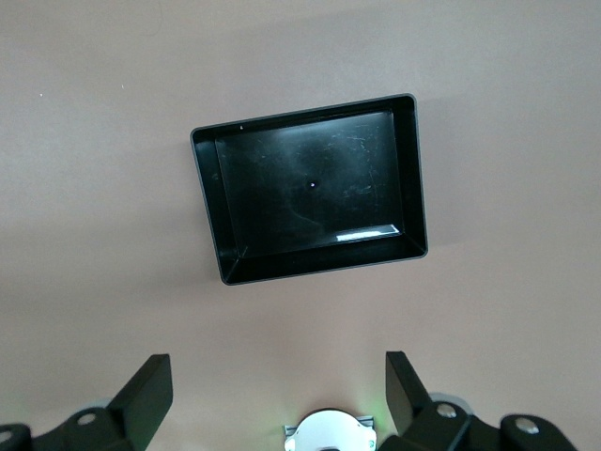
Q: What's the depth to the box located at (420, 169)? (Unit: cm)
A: 54.7 cm
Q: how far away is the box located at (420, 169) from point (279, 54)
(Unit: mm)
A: 289 mm
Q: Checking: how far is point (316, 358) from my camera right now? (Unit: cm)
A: 70.8 cm
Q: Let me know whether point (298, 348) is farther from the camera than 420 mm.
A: yes
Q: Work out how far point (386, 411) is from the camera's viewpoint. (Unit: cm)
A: 73.3 cm
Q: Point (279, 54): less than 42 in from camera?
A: yes
